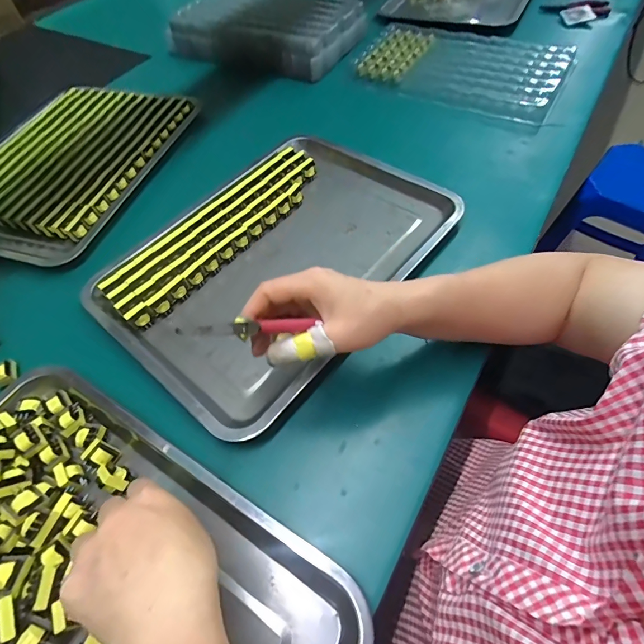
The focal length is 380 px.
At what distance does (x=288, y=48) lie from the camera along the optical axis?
0.670 m

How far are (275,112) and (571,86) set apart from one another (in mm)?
500

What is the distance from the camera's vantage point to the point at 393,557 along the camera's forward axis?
28.3cm

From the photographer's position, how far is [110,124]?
0.620 meters

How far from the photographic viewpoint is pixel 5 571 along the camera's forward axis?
265mm

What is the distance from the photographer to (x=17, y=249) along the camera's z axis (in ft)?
1.613

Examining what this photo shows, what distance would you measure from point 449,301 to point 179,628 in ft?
0.834

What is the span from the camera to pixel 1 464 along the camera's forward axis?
31.2 centimetres

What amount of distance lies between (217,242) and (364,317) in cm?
26.6

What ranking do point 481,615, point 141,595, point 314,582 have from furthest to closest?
1. point 314,582
2. point 481,615
3. point 141,595

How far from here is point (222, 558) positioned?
0.960ft

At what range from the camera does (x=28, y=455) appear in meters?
0.326

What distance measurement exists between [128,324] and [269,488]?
0.766 feet

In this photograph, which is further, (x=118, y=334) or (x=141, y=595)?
(x=118, y=334)

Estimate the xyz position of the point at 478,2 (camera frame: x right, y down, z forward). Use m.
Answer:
(0.377, -0.772, 0.915)

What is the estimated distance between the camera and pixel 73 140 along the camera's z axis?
0.595 meters

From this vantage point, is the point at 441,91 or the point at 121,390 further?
the point at 441,91

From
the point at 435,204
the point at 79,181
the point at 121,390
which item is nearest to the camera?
the point at 121,390

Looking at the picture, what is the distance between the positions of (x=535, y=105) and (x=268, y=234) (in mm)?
445

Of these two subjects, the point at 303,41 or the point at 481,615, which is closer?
the point at 481,615

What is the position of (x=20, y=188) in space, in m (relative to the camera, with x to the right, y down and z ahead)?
(-0.431, -0.191, 0.542)

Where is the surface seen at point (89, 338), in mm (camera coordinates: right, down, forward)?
(-257, 18, 419)

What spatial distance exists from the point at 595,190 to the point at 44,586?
4.022ft
